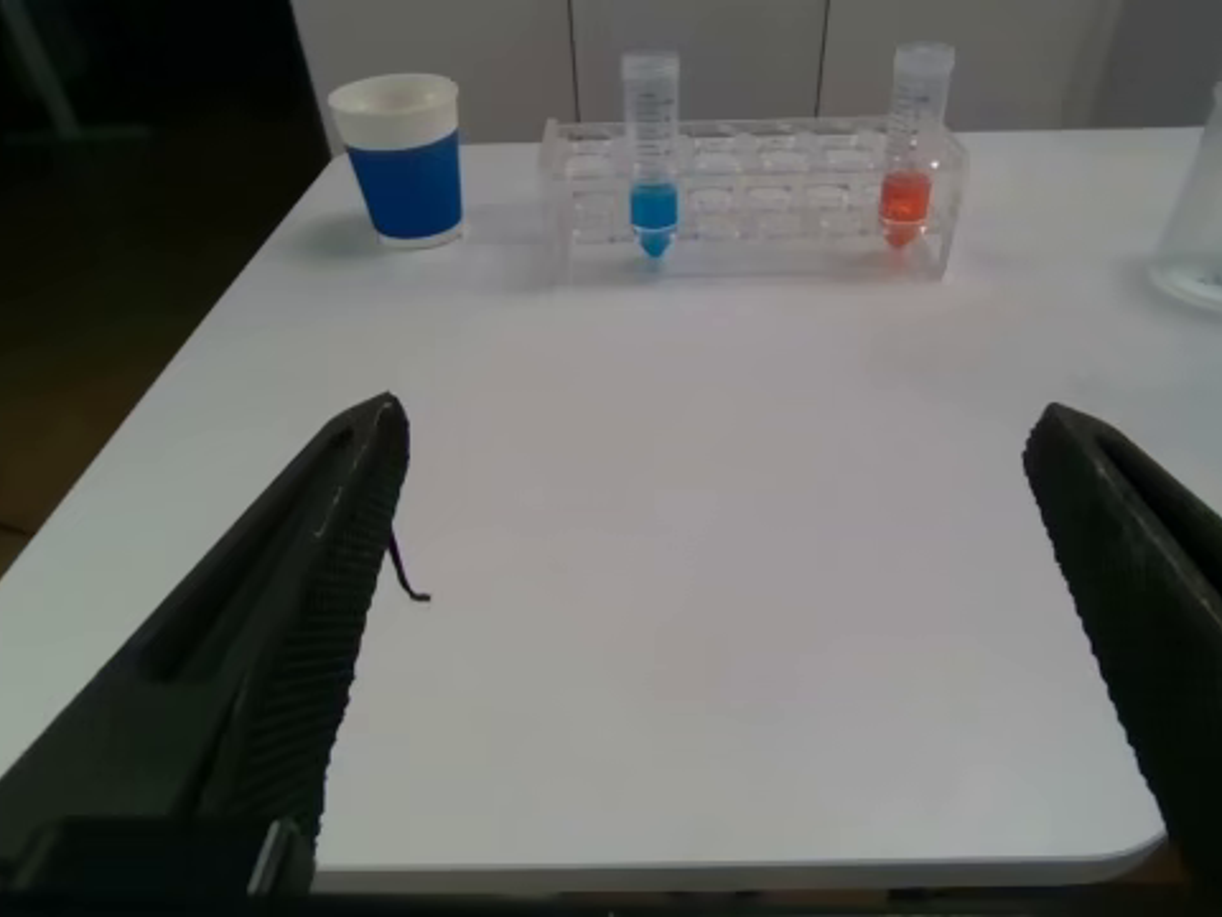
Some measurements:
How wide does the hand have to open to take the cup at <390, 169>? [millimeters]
Just about 63 mm.
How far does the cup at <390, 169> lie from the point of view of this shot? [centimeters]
49.9 cm, roughly.
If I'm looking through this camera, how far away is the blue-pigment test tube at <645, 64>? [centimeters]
About 43.9 cm.
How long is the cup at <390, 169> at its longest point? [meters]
I make the cup at <390, 169> about 0.107 m.
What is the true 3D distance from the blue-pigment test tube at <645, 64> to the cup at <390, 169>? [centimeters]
Straight line: 16.9 cm.
